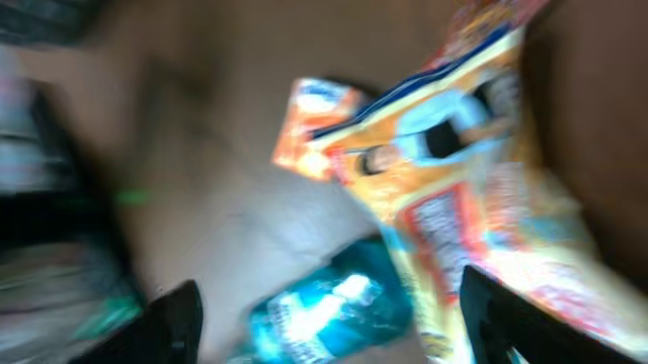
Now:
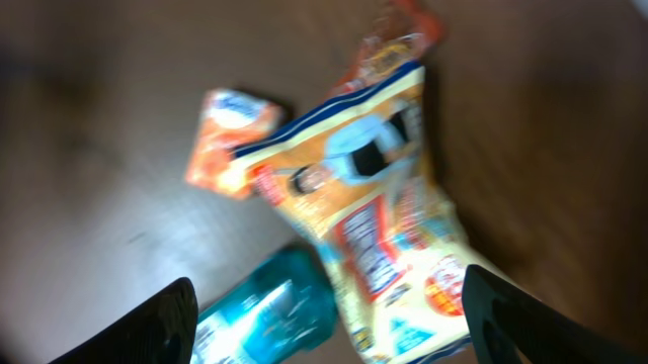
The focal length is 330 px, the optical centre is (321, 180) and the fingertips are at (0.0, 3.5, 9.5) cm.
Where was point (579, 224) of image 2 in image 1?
out of view
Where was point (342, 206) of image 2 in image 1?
[410, 190]
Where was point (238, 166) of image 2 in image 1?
[314, 148]
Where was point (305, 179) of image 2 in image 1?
[373, 160]
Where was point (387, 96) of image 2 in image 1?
[471, 67]
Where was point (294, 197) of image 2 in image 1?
[362, 179]
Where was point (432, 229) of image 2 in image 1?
[539, 230]
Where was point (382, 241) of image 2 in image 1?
[465, 237]
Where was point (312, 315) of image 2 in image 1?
[386, 311]
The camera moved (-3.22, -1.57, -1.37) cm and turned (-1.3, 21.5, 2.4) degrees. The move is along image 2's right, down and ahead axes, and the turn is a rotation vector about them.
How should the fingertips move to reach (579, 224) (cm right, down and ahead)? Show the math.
In image 1: out of view, so can't triangulate
Depth by eye ≈ 25.9 cm
Right of the camera ≈ 20.6 cm
Down from the camera ≈ 3.5 cm
From the fingertips = (right, down, depth) - fingertips = (20.6, 3.5, 25.9) - (0.0, 3.5, 9.5) = (20.6, 0.0, 16.4) cm
Between the fingers? no
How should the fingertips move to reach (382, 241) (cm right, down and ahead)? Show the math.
In image 1: (465, 237)
Lens distortion: small
Without the rotation = (465, 237) rotated by (1.3, -21.5, -2.4) degrees = (335, 222)
Parallax in x = 335 - 382 = -47 px
Pixels from centre = 335 - 321 = 14 px
Depth = (focal length · move right - pixels from centre · move ahead) / parallax = (330 · (-3.22) - 14 · (-1.37)) / (-47) = (-1062.6 - (-19.18)) / (-47) = -1043.42 / (-47) = 22.2 cm
Right of the camera = (x - centre x) · depth / focal length = (382 - 321) · 22.2 / 330 = 4.1 cm
Down from the camera = (y - centre y) · depth / focal length = (241 - 180) · 22.2 / 330 = 4.1 cm
From the fingertips = (right, down, depth) - fingertips = (4.1, 4.1, 22.2) - (0.0, 3.5, 9.5) = (4.1, 0.6, 12.7) cm
Between the fingers? no
